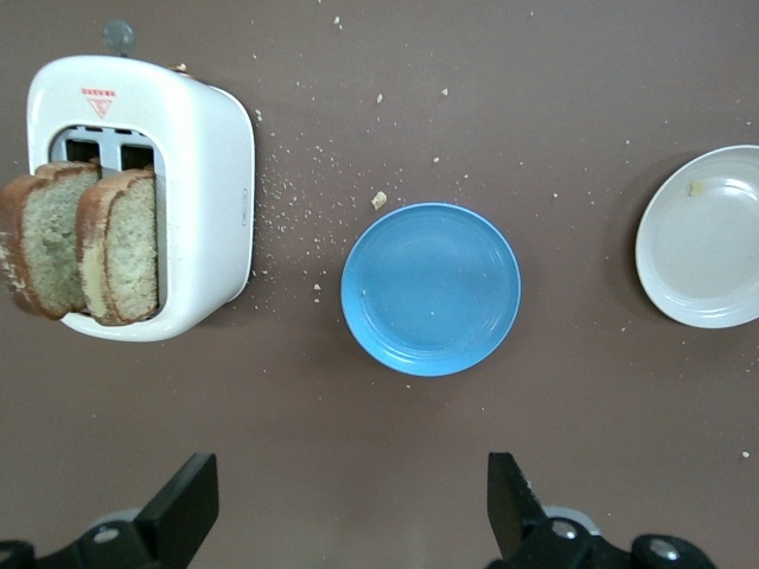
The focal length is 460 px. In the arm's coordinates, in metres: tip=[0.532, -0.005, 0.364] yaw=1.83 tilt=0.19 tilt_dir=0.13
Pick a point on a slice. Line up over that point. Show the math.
Slice: pixel (38, 204)
Where the gripper would land: (382, 256)
Error right in the image ~ -0.220 m
Error up in the image ~ 0.080 m
Image right, in the arm's axes = (cos(yaw), sin(yaw)) = (cos(1.83), sin(1.83)) = (-0.256, 0.967)
Image up, in the arm's axes = (-sin(yaw), cos(yaw)) = (-0.967, -0.256)
Move = error right * image right + error up * image up = -0.220 * (-0.256, 0.967) + 0.080 * (-0.967, -0.256) = (-0.021, -0.233) m
Target = tip + move = (0.532, -0.005) + (-0.021, -0.233) = (0.511, -0.238) m
Length of the move = sqrt((-0.021)**2 + (-0.233)**2) = 0.234 m
Lined up before the move (within 0.02 m)? 0.234 >= 0.02, so no
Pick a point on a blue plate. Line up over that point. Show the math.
Blue plate: pixel (431, 289)
Where the gripper would land: (382, 256)
Error right in the image ~ 0.055 m
Error up in the image ~ -0.039 m
Image right, in the arm's axes = (cos(yaw), sin(yaw)) = (cos(1.83), sin(1.83)) = (-0.256, 0.967)
Image up, in the arm's axes = (-sin(yaw), cos(yaw)) = (-0.967, -0.256)
Move = error right * image right + error up * image up = 0.055 * (-0.256, 0.967) + (-0.039) * (-0.967, -0.256) = (0.024, 0.063) m
Target = tip + move = (0.532, -0.005) + (0.024, 0.063) = (0.556, 0.058) m
Length of the move = sqrt(0.024**2 + 0.063**2) = 0.067 m
Lined up before the move (within 0.02 m)? 0.067 >= 0.02, so no
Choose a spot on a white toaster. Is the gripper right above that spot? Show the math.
White toaster: pixel (133, 113)
Where the gripper would land: (382, 256)
Error right in the image ~ -0.177 m
Error up in the image ~ 0.141 m
Image right, in the arm's axes = (cos(yaw), sin(yaw)) = (cos(1.83), sin(1.83)) = (-0.256, 0.967)
Image up, in the arm's axes = (-sin(yaw), cos(yaw)) = (-0.967, -0.256)
Move = error right * image right + error up * image up = -0.177 * (-0.256, 0.967) + 0.141 * (-0.967, -0.256) = (-0.091, -0.207) m
Target = tip + move = (0.532, -0.005) + (-0.091, -0.207) = (0.441, -0.212) m
Length of the move = sqrt((-0.091)**2 + (-0.207)**2) = 0.226 m
Lined up (within 0.02 m)? 0.226 >= 0.02, so no
